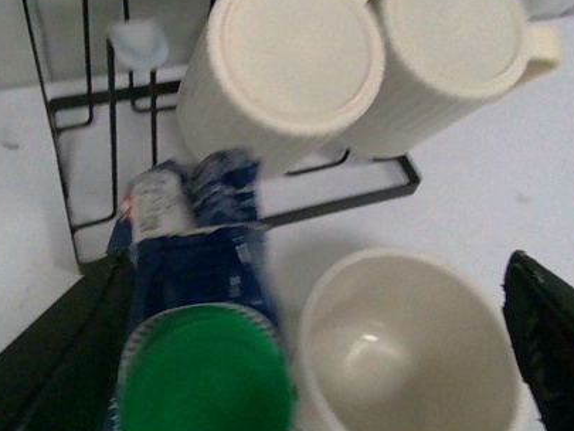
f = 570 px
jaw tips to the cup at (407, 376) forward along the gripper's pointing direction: 12 cm
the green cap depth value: 9 cm
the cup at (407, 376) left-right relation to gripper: Right
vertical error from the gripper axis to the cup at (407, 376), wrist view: Down 19 cm
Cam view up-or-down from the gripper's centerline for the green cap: Down
